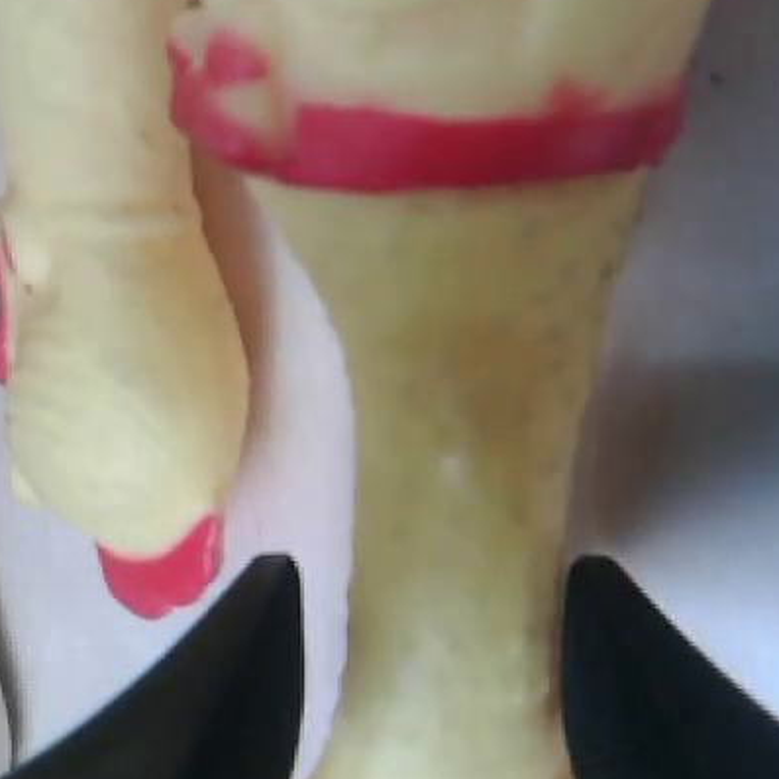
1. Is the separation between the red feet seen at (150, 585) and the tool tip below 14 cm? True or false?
true
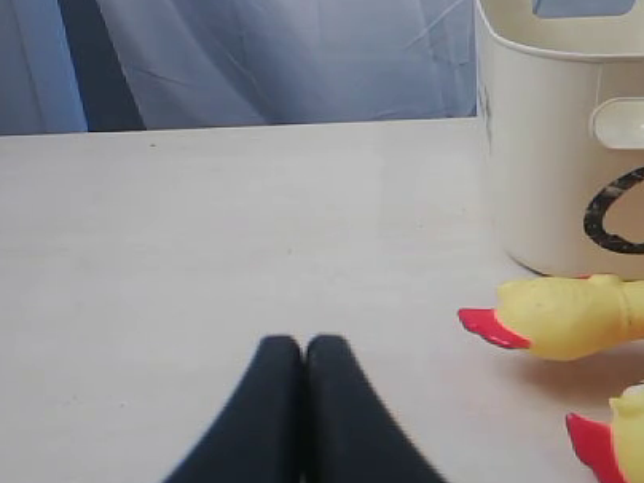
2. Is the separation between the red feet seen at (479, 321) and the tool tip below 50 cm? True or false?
true
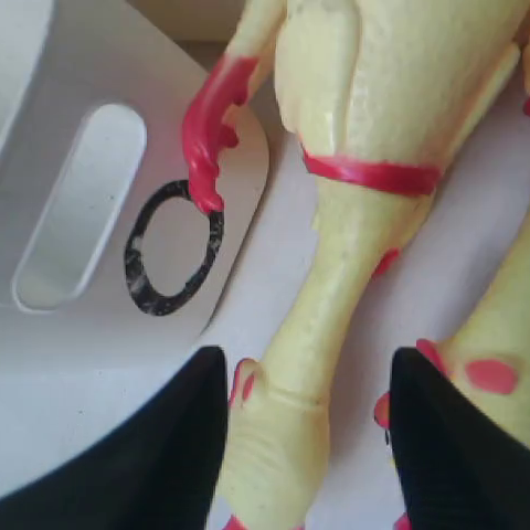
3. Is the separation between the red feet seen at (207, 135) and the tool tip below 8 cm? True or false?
false
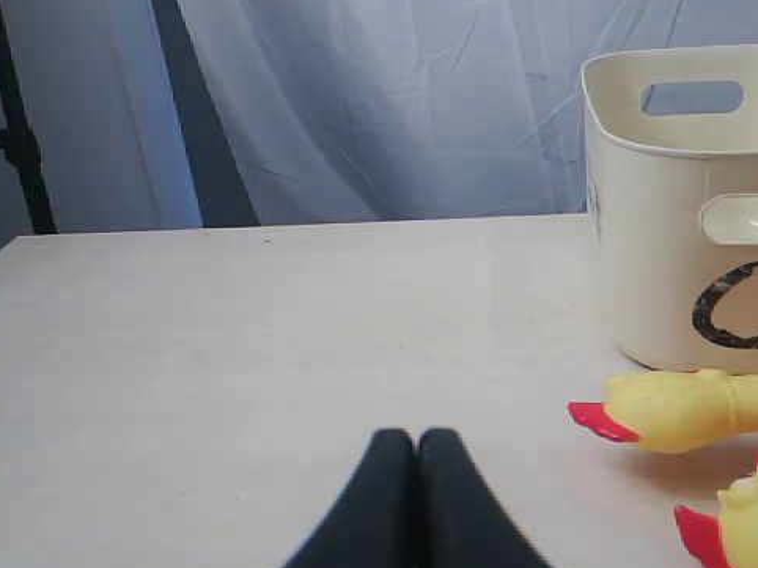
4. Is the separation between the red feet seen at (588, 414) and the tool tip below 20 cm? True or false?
false
